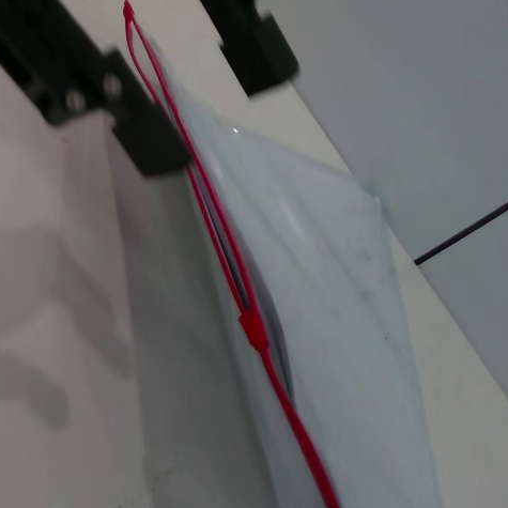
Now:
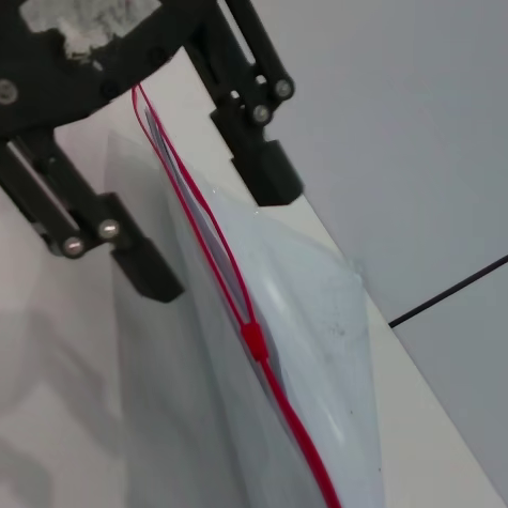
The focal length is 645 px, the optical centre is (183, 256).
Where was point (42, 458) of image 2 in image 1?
[51, 377]
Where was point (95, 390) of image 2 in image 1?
[107, 313]
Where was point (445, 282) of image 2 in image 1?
[474, 215]
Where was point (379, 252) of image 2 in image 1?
[405, 185]
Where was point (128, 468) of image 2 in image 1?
[141, 392]
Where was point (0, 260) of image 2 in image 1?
[7, 178]
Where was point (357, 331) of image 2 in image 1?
[380, 265]
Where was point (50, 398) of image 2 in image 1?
[60, 318]
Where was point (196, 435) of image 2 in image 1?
[211, 362]
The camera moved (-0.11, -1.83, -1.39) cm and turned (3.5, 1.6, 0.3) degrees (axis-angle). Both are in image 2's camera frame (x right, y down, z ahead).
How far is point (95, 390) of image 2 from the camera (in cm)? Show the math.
In image 1: (107, 313)
Lens distortion: small
Corrected for the turn = (107, 313) rotated by (-3.5, -1.6, -0.3) degrees = (88, 354)
Disparity in y = 354 − 390 = -36 px
Pixels from centre = 354 − 256 = 98 px
Depth = (focal length × move down − pixels from centre × move ahead) / disparity = (645 × (-1.83) − 98 × (-1.39)) / (-36) = (-1180.35 − (-136.22)) / (-36) = -1044.13 / (-36) = 29.0 cm
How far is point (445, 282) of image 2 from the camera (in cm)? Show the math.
In image 1: (474, 215)
Lens distortion: small
Corrected for the turn = (474, 215) rotated by (-3.5, -1.6, -0.3) degrees = (452, 253)
Disparity in y = 253 − 282 = -29 px
Pixels from centre = 253 − 256 = -3 px
Depth = (focal length × move down − pixels from centre × move ahead) / disparity = (645 × (-1.83) − (-3) × (-1.39)) / (-29) = (-1180.35 − 4.17) / (-29) = -1184.52 / (-29) = 40.8 cm
